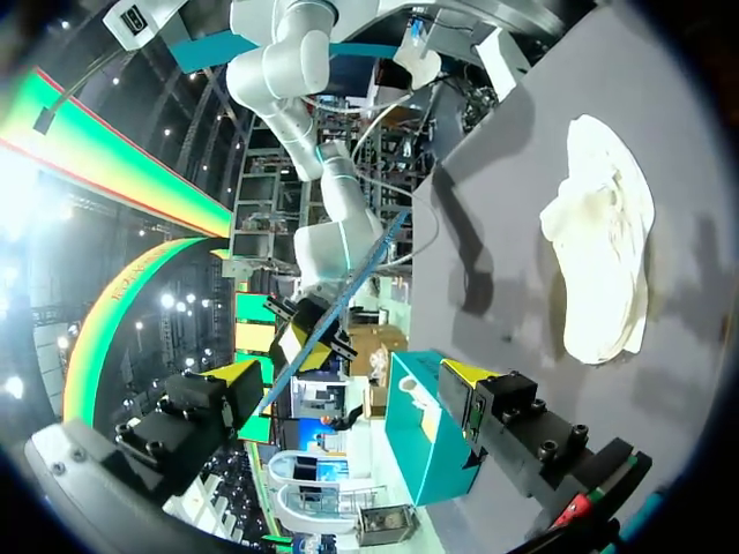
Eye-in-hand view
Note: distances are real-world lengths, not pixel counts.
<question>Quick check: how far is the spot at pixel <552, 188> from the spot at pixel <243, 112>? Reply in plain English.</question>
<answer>Straight-line distance, the spot at pixel <552, 188> to the spot at pixel <243, 112>: 26.2 ft.</answer>
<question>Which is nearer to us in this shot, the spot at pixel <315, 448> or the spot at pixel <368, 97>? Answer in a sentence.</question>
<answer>Of the spot at pixel <315, 448> and the spot at pixel <368, 97>, the lower depth value goes to the spot at pixel <368, 97>.</answer>
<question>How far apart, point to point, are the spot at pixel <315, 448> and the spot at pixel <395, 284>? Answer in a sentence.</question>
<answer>The Euclidean distance from the spot at pixel <315, 448> to the spot at pixel <395, 284> measures 18.7 ft.</answer>
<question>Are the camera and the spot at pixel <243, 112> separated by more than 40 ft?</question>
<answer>No.</answer>
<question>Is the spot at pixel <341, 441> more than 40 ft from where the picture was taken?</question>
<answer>No.</answer>
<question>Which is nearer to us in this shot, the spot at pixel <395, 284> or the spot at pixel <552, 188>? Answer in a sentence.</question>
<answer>Of the spot at pixel <395, 284> and the spot at pixel <552, 188>, the shallower in depth is the spot at pixel <552, 188>.</answer>
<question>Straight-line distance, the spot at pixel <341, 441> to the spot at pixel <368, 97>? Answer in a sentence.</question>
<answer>A straight line from the spot at pixel <341, 441> to the spot at pixel <368, 97> would be 29.9 ft long.</answer>
